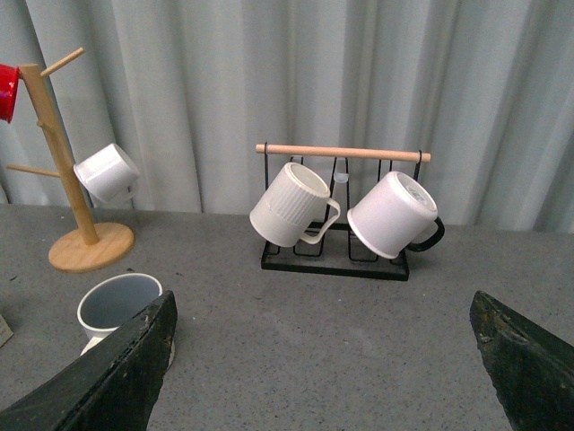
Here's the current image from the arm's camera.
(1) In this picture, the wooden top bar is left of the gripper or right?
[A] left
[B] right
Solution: [B] right
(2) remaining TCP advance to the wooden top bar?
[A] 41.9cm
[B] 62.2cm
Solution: [A] 41.9cm
